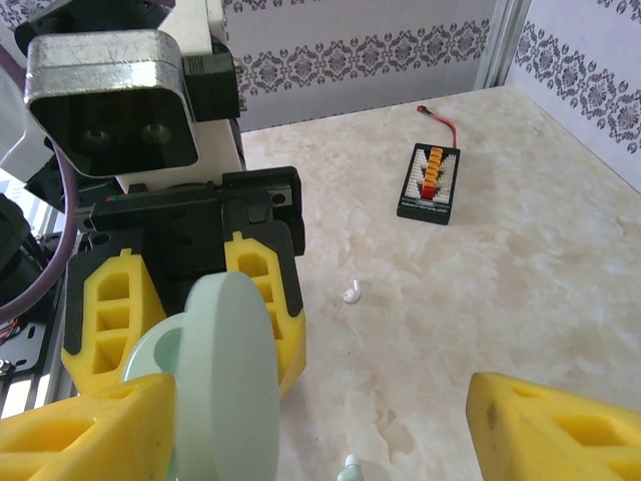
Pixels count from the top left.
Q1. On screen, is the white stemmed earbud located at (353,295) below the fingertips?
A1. No.

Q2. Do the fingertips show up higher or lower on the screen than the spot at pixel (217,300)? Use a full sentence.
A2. The fingertips are lower in the picture.

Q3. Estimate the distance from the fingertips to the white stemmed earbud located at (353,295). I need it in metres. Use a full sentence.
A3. The separation between the fingertips and the white stemmed earbud located at (353,295) measures 0.351 m.

